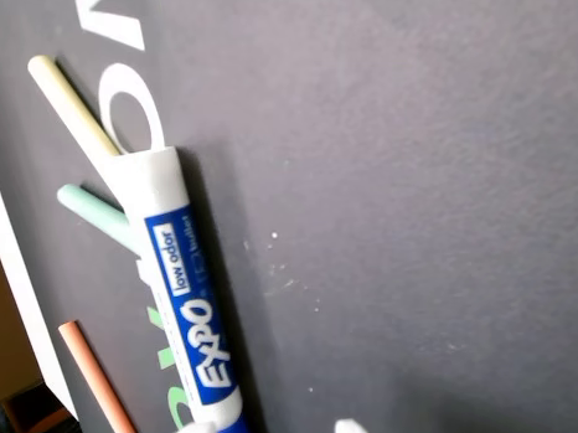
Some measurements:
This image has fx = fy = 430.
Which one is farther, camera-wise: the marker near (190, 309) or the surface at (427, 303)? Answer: The marker near (190, 309).
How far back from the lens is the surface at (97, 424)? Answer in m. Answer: The depth is 0.32 m.
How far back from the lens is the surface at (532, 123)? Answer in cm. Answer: Roughly 6 cm.
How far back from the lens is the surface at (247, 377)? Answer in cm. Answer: Approximately 15 cm.
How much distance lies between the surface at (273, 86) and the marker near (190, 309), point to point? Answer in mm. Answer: They're about 70 mm apart.
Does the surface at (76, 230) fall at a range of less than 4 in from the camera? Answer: No
